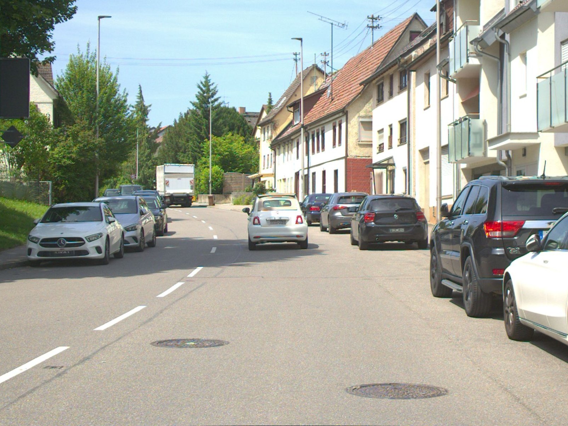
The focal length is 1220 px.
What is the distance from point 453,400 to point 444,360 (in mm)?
2307

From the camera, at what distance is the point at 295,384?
396 inches

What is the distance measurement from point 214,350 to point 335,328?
8.19 ft

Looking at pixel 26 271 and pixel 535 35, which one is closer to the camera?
pixel 26 271

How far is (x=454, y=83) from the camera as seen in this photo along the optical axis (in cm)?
4438

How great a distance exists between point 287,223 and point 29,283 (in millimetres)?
11148

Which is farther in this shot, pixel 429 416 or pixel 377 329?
pixel 377 329

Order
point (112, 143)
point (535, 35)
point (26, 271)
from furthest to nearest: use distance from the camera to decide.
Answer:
point (112, 143), point (535, 35), point (26, 271)

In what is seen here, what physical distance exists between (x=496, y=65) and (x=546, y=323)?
83.8 ft

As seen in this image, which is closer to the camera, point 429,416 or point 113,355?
point 429,416

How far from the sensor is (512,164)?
36130 mm

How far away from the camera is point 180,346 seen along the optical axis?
12541 millimetres

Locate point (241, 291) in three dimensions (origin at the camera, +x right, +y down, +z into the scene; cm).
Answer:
(-70, 128, 1980)

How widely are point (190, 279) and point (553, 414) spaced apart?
14459 millimetres

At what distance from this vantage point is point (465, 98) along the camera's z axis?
42.0m

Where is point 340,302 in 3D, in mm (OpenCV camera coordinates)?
(832, 1309, 17946)

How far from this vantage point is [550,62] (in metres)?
30.5

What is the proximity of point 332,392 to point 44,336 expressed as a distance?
188 inches

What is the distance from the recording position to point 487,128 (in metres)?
36.0

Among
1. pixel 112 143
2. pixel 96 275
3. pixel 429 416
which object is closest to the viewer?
pixel 429 416

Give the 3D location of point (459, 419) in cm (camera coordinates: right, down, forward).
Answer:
(123, 144, 853)

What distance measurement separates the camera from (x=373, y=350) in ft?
40.2

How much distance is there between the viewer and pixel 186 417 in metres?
8.57
